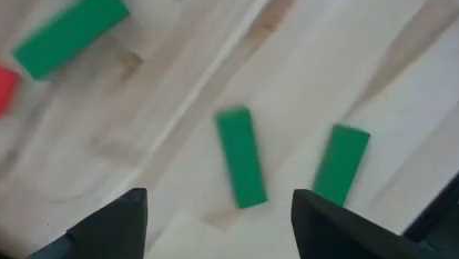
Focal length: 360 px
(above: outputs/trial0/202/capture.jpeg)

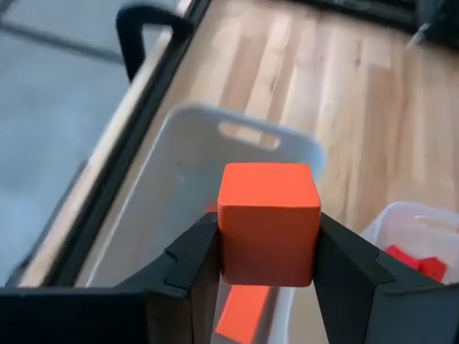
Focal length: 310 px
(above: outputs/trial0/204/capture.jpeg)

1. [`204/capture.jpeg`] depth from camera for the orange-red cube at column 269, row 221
8.5 centimetres
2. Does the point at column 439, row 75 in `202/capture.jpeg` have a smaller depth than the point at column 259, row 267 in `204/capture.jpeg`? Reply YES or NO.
NO
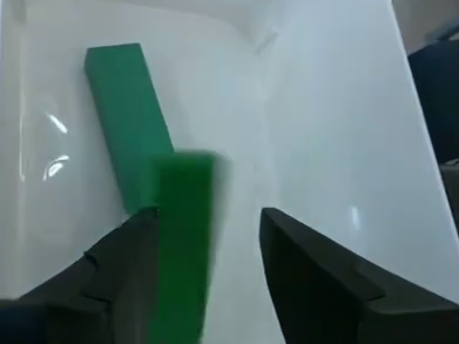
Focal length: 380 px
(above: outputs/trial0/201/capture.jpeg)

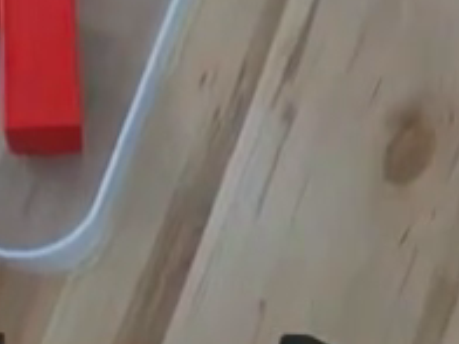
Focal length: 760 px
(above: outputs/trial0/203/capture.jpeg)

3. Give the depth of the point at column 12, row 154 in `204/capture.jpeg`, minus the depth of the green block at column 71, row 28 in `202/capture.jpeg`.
103.8 centimetres
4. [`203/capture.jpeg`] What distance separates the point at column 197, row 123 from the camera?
32.2 centimetres
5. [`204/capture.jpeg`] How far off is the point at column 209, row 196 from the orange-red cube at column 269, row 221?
23.6 centimetres
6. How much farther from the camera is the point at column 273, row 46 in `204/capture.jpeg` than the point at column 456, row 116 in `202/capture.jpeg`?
10.7 centimetres
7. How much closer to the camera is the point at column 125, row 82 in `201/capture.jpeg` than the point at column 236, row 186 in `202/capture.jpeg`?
12.1 centimetres
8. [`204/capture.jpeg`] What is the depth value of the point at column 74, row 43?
155.8 centimetres
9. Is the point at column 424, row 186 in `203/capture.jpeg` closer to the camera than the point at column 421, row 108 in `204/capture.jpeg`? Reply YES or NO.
YES
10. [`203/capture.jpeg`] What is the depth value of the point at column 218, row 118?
32.3 centimetres
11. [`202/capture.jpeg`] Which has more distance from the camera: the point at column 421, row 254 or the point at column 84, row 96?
the point at column 84, row 96
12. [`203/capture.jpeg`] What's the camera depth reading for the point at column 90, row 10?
33.2 centimetres
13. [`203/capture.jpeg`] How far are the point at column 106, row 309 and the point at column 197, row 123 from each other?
8.7 centimetres
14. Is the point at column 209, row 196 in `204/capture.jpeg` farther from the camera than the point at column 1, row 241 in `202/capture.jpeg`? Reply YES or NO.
YES
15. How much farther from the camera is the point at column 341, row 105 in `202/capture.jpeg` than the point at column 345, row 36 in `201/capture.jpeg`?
12.1 centimetres
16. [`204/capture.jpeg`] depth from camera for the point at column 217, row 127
29.6 centimetres
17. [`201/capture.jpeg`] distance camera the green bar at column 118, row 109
15.8 centimetres
